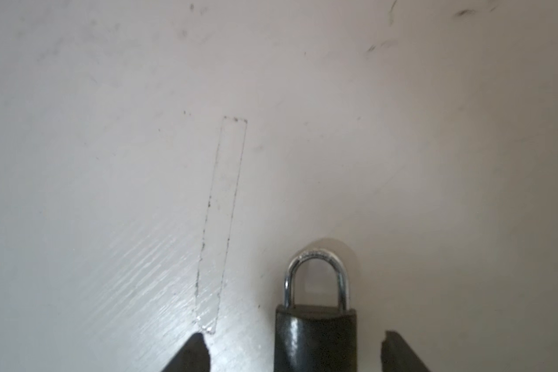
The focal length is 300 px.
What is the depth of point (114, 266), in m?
0.136
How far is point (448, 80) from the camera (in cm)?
13.0
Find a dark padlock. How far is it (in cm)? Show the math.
Location: (316, 330)
Opposite edges: (275, 323), (356, 323)
Size in the image = 356 − 275 = 81 px
Physical size ≈ 3.1 cm
Distance from the camera = focal length × physical size / size in the image = 300 × 3.1 / 81 = 11.5 cm
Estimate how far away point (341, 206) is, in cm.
12.8
